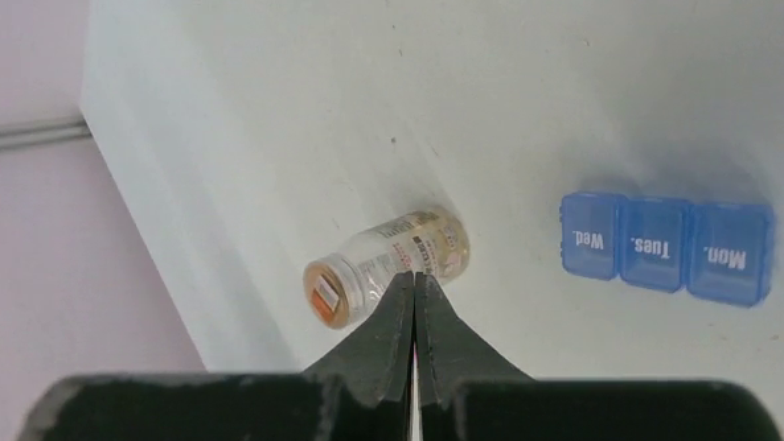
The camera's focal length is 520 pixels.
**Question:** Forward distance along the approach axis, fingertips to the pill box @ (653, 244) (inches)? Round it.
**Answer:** 2 inches.

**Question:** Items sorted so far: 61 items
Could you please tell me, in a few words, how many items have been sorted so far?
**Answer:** 61 items

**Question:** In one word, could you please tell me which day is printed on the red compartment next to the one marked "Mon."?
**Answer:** Blue

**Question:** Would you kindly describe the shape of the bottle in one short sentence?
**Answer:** The bottle is roughly cylindrical.

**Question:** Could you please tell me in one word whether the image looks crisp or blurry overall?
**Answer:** Blurry

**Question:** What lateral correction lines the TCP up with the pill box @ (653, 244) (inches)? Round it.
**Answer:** Right 4 inches.

